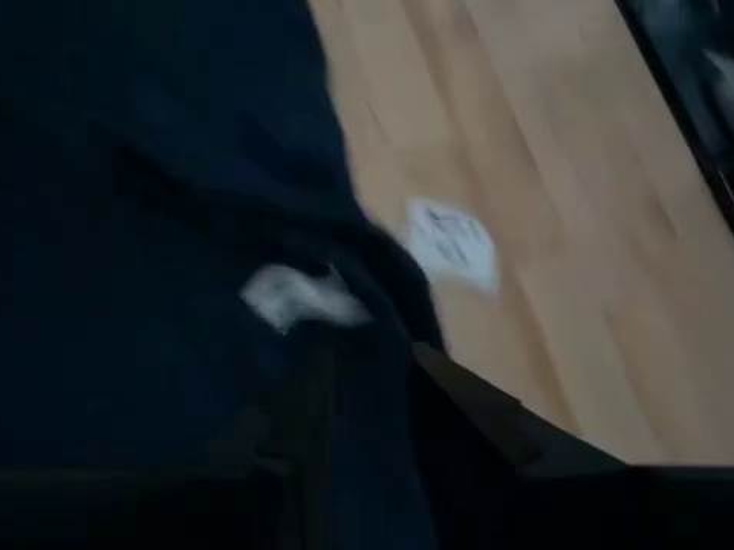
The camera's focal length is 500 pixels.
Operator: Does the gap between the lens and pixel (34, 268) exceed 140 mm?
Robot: Yes.
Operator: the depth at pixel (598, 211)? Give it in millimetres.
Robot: Approximately 311 mm.
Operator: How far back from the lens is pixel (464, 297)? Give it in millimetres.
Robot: Approximately 252 mm.
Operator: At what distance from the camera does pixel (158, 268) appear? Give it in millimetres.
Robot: Approximately 197 mm.
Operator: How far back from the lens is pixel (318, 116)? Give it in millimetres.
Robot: Approximately 251 mm.
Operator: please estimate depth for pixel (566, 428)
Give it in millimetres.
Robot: Approximately 251 mm.
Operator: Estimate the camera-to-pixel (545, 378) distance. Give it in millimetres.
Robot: Approximately 255 mm.
